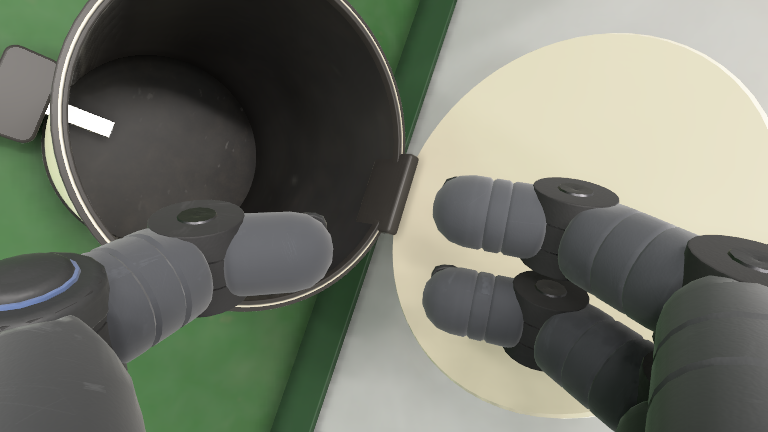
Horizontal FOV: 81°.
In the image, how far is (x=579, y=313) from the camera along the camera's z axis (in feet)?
0.396

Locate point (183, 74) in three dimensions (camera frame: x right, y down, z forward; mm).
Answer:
(-254, -179, 575)

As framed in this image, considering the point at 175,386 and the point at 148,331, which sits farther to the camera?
the point at 175,386

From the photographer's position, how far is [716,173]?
0.227 m

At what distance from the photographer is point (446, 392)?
504 mm

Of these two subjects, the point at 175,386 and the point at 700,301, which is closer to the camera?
the point at 700,301

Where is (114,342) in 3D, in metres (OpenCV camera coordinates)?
(-0.056, 0.026, 0.094)

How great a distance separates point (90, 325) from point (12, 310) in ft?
0.040

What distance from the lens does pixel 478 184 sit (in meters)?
0.121

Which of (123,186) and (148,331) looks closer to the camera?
(148,331)

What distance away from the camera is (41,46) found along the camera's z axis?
0.508 metres

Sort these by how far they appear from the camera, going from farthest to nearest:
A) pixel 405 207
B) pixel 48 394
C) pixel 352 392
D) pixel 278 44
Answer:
pixel 352 392 > pixel 278 44 > pixel 405 207 > pixel 48 394

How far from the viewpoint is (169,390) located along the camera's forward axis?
2.032 feet

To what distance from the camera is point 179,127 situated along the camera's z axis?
0.577 m

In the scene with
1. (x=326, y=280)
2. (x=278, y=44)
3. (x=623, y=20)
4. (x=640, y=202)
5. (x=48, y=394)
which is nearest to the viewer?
(x=48, y=394)

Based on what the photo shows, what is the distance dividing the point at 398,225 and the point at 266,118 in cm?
29.6

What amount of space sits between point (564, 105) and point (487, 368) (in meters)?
0.178

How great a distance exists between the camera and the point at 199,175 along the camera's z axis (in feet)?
1.955

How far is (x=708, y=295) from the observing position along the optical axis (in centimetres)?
7.6

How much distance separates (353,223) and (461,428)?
25.0 cm

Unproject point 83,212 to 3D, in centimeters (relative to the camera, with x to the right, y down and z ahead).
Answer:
(-16.8, -0.2, 25.4)

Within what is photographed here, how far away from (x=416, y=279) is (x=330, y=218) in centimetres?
13.1

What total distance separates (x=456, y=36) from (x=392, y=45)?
0.130 m
